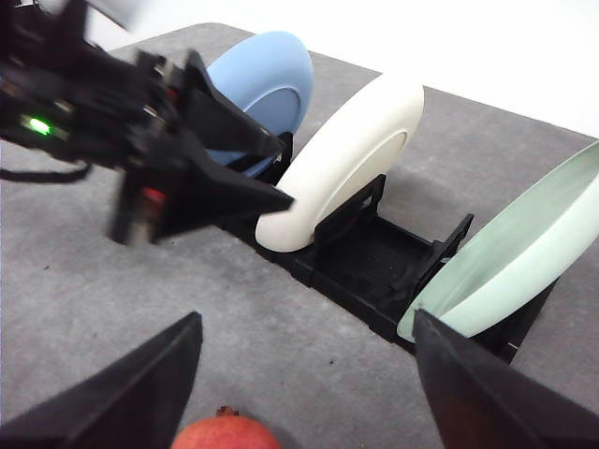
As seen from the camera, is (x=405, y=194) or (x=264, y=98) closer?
(x=264, y=98)

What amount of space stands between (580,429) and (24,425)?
91 millimetres

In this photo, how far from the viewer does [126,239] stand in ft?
0.790

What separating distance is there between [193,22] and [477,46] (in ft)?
2.198

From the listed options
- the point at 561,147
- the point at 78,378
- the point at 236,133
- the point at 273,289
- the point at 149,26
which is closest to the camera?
the point at 236,133

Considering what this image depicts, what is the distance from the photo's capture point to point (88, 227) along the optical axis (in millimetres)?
471

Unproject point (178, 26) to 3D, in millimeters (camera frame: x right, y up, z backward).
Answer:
(-306, 466, -1008)

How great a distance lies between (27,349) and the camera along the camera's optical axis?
0.358 m

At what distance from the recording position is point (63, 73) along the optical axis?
210mm

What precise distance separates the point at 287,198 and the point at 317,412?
0.553ft

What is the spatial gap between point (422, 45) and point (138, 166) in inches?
25.11

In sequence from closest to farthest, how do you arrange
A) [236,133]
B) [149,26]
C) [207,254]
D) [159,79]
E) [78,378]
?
[159,79] < [236,133] < [78,378] < [207,254] < [149,26]

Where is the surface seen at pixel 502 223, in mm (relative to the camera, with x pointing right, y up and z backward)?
(169, 0, -370)

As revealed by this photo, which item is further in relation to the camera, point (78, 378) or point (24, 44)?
point (78, 378)

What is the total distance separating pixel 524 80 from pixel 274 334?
0.548 m

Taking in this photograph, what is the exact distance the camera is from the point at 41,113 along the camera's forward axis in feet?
0.685

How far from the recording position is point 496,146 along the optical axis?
60.1 cm

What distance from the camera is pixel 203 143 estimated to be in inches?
11.99

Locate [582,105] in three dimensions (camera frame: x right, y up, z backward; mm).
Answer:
(394, 169, -608)

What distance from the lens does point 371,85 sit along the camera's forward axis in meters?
0.299

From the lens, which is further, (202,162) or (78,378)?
(78,378)

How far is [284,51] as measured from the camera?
376mm

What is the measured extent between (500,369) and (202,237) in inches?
15.86
